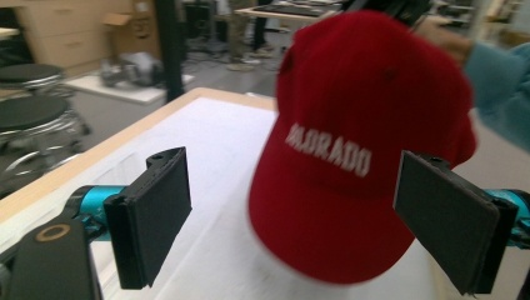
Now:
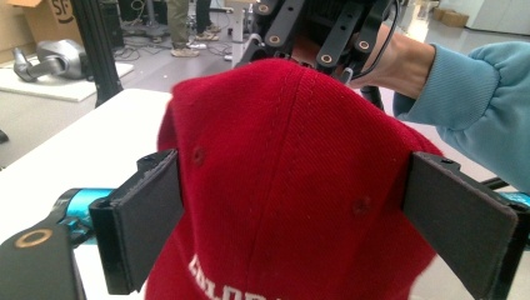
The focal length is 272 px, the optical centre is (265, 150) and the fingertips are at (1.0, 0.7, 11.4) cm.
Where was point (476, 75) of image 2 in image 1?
[506, 65]
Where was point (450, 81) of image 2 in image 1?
[484, 68]
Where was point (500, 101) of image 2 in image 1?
[527, 85]
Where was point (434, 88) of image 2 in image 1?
[470, 71]
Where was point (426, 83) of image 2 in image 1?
[463, 67]
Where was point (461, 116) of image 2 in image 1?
[494, 98]
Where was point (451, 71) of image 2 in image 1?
[485, 61]
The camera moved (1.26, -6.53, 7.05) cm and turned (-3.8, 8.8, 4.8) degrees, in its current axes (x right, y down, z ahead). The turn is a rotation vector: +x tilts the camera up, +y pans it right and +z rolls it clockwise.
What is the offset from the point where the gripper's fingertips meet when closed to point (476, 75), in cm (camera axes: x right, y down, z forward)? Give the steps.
Match in image 1: (506, 65)
Lens distortion: small
With the camera's turn undone = (506, 65) rotated by (3.8, -8.8, -4.8) degrees = (437, 39)
Shift in x = 437 - 476 = -39 px
Pixels from centre = 437 - 265 = 172 px
Depth = (focal length * move right - pixels from centre * move ahead) / shift = (272 * 1.26 - 172 * 7.05) / (-39) = (342.72 - 1212.6) / (-39) = -869.88 / (-39) = 22.3 cm
Right of the camera ≈ 17.6 cm
Down from the camera ≈ -6.1 cm
From the fingertips = (right, down, depth) - fingertips = (17.6, -6.1, 22.3) - (1.0, 0.7, 11.4) = (16.6, -6.8, 10.9) cm
Would the fingertips close on that exact spot? no
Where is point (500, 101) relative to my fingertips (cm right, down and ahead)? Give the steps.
Match in image 1: (527, 85)
Lens distortion: small
With the camera's turn undone = (527, 85) rotated by (3.8, -8.8, -4.8) degrees = (454, 57)
Shift in x = 454 - 500 = -46 px
Pixels from centre = 454 - 265 = 189 px
Depth = (focal length * move right - pixels from centre * move ahead) / shift = (272 * 1.26 - 189 * 7.05) / (-46) = (342.72 - 1332.45) / (-46) = -989.73 / (-46) = 21.5 cm
Right of the camera ≈ 18.8 cm
Down from the camera ≈ -3.8 cm
From the fingertips = (right, down, depth) - fingertips = (18.8, -3.8, 21.5) - (1.0, 0.7, 11.4) = (17.8, -4.5, 10.1) cm
Would the fingertips close on that exact spot? no
